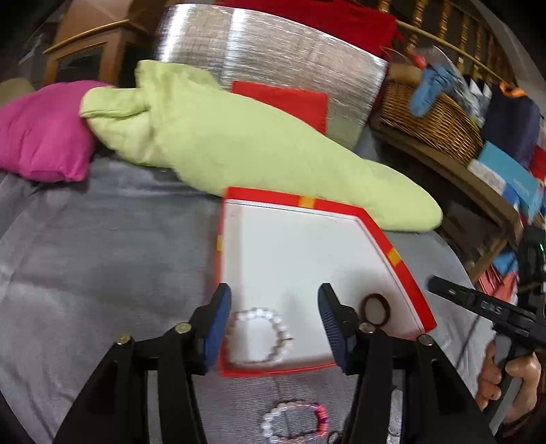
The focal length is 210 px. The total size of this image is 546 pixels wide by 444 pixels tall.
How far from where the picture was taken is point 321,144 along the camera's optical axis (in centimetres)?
34.3

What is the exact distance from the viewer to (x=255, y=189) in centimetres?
33.2

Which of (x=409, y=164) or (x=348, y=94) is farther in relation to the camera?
(x=409, y=164)

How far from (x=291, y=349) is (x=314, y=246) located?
0.159 metres

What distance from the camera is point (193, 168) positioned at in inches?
11.31

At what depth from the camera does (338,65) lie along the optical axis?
26.05 inches

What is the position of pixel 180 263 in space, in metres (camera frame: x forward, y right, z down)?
(0.227, -0.108, 0.033)

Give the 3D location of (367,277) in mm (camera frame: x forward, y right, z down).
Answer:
(276, 137, 62)

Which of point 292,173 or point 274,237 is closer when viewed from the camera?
point 274,237

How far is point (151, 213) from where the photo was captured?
0.280 metres

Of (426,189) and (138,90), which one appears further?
(426,189)

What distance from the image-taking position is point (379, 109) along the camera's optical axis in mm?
766

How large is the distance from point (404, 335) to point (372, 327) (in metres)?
0.200

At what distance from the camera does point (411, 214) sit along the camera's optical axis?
0.418 metres

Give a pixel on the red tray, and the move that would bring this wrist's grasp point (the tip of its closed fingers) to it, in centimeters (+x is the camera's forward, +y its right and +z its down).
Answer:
[406, 274], offset (12.9, 19.8, 2.3)

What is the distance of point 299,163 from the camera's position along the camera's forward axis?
1.074ft

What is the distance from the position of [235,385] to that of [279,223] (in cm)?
23.6

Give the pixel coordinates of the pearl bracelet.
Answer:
(260, 336)

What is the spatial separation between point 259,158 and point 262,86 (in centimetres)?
60.9
